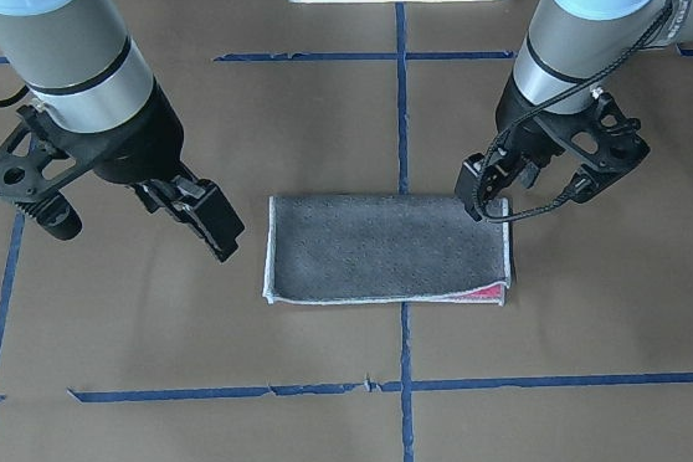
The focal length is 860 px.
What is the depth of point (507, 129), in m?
0.756
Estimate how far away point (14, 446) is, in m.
0.794
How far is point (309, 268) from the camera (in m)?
0.878
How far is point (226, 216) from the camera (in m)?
0.674
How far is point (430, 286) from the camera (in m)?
0.871
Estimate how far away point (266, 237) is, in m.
0.887
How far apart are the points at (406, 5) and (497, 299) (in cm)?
39.4
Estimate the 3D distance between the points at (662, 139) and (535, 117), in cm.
28.5
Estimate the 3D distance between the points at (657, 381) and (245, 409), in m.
0.402
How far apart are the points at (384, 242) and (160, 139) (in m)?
0.302
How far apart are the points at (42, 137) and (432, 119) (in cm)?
45.8
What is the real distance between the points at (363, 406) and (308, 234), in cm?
19.2
